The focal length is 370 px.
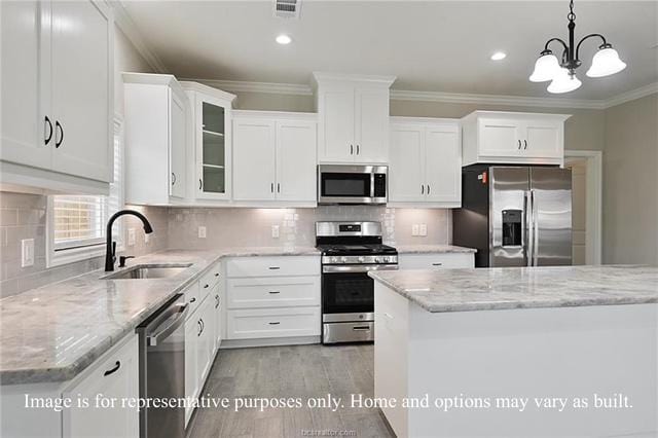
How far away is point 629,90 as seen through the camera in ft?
13.5

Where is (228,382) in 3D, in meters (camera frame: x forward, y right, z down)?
(2.70, -0.74, 1.21)

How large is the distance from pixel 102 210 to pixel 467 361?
236 centimetres

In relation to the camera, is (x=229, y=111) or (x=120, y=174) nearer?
(x=120, y=174)

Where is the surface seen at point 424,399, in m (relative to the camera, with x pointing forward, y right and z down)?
(1.66, 0.43, 0.82)

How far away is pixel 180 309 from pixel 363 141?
8.50 feet

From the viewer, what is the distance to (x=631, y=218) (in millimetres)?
4219

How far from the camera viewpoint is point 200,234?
389 centimetres

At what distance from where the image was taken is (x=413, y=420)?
166cm

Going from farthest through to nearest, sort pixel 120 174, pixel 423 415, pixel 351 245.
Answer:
pixel 351 245, pixel 120 174, pixel 423 415

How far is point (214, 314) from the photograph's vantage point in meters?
2.92

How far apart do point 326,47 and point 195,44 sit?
1092 mm

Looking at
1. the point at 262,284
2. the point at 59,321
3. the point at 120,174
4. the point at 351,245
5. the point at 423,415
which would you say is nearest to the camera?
the point at 59,321

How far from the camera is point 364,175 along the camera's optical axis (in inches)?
148

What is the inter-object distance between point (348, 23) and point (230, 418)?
9.21 ft

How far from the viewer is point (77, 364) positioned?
0.86 meters

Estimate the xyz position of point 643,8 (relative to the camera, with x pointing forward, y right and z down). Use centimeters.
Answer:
(250, 215, -144)

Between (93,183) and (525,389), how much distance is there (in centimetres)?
217

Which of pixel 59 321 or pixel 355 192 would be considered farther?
pixel 355 192

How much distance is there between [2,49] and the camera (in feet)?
3.33

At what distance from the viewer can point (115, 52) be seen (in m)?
2.49

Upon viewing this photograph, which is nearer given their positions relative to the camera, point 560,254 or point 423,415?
point 423,415

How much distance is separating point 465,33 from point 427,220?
2061mm
